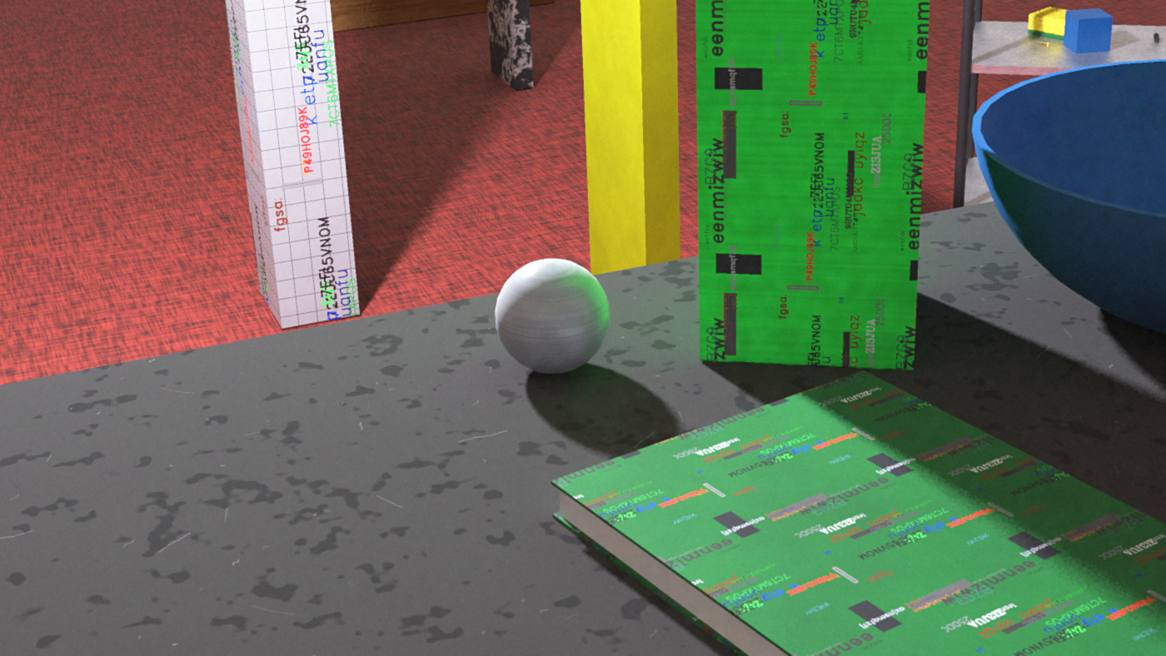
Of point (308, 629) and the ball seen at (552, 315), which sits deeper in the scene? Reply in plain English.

The ball seen at (552, 315) is the more distant one.

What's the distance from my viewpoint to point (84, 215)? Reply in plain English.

The depth is 2834 millimeters.

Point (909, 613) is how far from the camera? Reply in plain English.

About 464 millimeters from the camera.

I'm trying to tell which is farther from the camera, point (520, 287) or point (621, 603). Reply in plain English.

That would be point (520, 287).

